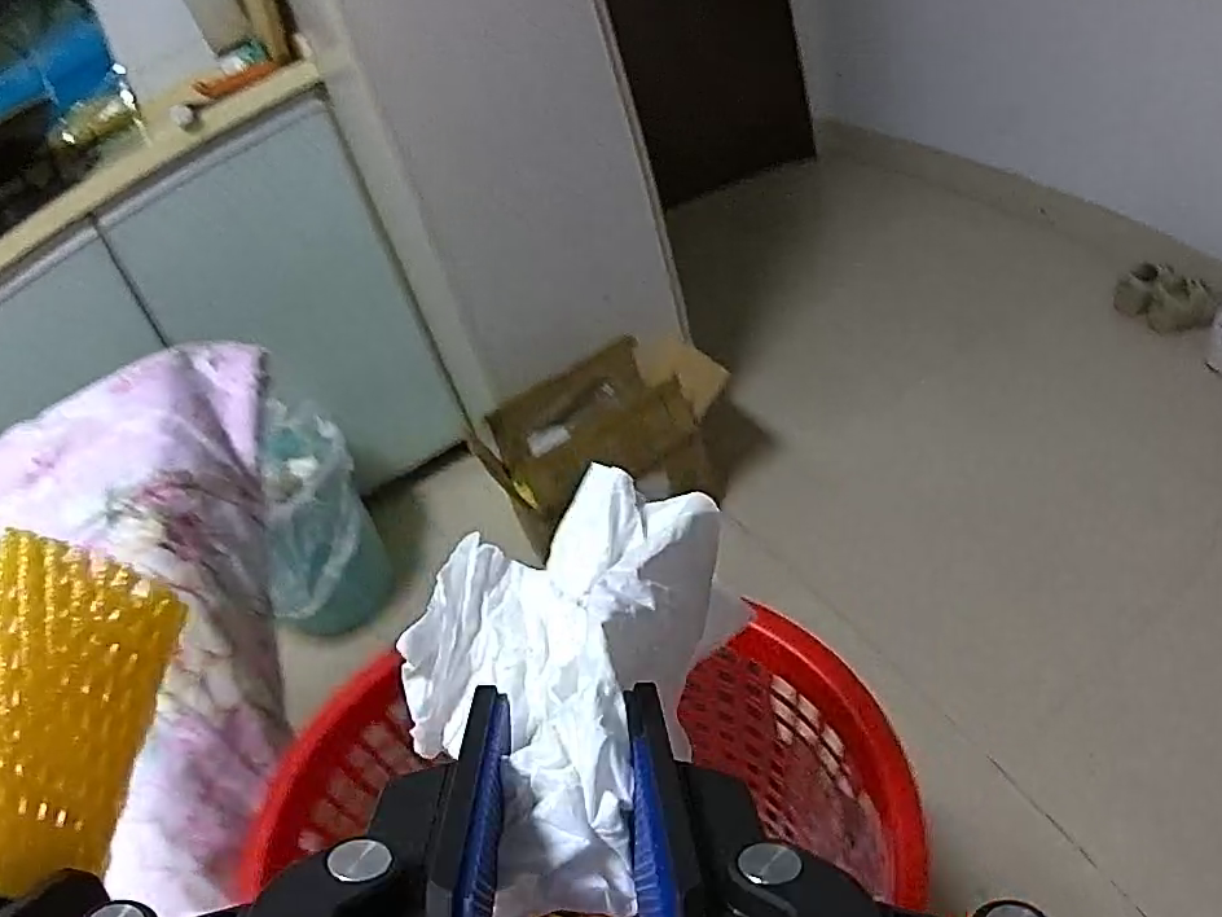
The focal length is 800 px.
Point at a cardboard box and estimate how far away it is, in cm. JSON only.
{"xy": [625, 408], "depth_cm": 104.8}
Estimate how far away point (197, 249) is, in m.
1.038
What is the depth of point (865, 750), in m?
0.206
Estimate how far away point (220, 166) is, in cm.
98.9
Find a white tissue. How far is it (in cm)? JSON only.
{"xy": [625, 600], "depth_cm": 12.2}
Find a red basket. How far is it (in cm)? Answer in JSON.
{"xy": [769, 711], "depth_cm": 25.7}
